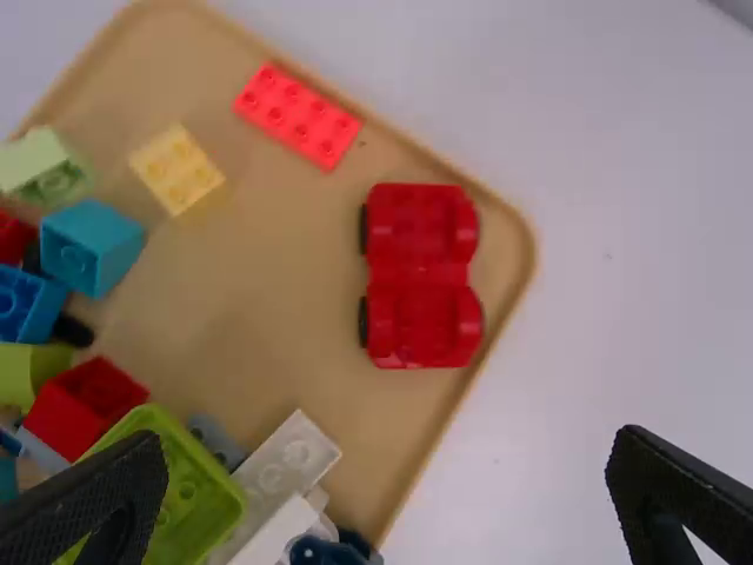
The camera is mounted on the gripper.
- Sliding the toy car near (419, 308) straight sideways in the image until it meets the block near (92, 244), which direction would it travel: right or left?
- Left
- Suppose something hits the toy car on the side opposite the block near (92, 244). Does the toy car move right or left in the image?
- Left
